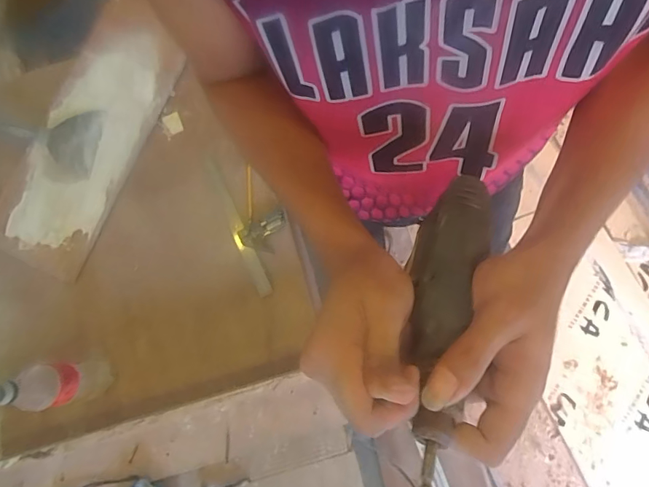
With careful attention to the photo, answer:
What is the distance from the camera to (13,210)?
84.0 cm

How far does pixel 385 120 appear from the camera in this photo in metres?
0.349

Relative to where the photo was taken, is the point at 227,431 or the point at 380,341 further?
the point at 227,431

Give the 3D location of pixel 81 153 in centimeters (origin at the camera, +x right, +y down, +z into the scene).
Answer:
(-48.5, -18.1, 85.9)

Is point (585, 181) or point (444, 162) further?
point (444, 162)

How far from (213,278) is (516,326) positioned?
63.6cm

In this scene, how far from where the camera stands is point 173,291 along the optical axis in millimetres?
806

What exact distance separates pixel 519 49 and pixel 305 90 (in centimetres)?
14.4

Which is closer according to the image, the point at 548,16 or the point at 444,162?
the point at 548,16

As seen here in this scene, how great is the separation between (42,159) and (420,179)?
78.1cm

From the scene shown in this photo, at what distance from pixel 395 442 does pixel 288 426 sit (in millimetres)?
807

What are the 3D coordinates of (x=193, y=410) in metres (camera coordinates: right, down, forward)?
(-0.203, 0.257, 0.687)

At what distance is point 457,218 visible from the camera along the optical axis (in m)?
0.332

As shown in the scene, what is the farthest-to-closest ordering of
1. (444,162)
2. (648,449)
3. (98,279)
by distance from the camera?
1. (648,449)
2. (98,279)
3. (444,162)

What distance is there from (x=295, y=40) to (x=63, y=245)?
0.748m

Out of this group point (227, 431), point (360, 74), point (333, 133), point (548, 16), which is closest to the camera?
point (548, 16)

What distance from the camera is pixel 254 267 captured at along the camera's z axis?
813mm

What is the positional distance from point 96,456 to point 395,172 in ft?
2.254

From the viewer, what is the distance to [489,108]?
0.322 m

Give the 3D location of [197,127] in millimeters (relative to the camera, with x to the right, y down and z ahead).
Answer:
(-263, -242, 891)

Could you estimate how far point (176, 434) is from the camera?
73.7 centimetres

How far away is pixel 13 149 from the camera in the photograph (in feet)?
2.862

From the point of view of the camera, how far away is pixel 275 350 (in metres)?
0.788
